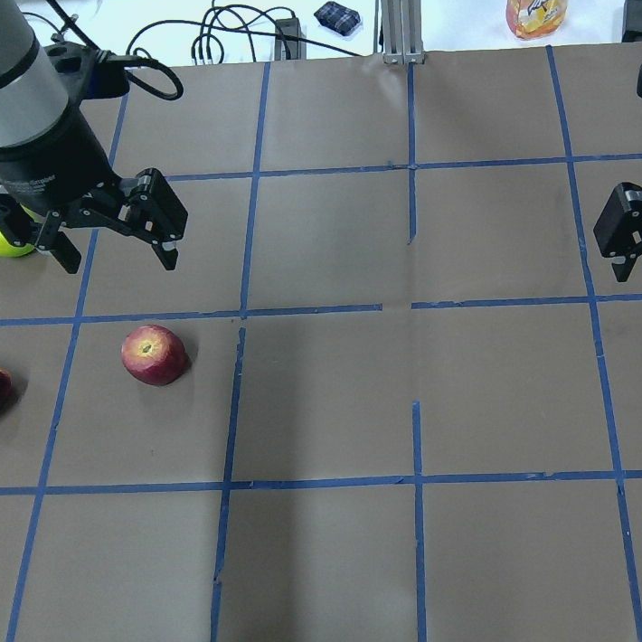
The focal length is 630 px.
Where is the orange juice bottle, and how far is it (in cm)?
(528, 13), 114.0 cm
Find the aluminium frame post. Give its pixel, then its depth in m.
(400, 11), 0.975 m
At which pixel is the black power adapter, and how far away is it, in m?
(636, 13), 1.158 m
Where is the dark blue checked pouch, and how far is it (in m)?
(341, 19), 1.208 m
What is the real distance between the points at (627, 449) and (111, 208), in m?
0.64
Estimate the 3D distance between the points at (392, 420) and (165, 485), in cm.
29.8
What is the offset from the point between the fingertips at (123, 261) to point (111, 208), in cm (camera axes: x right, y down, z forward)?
2.5, -3.6, -7.8
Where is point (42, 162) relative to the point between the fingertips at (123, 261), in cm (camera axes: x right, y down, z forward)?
0.9, -5.7, -14.9
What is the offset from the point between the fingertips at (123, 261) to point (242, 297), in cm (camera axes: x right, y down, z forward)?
3.3, 2.3, 31.4
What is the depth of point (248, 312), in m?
0.90
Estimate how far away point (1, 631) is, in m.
0.74
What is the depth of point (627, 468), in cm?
77.7
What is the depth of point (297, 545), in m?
0.76
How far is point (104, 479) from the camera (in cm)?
80.5
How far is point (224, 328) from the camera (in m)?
0.89
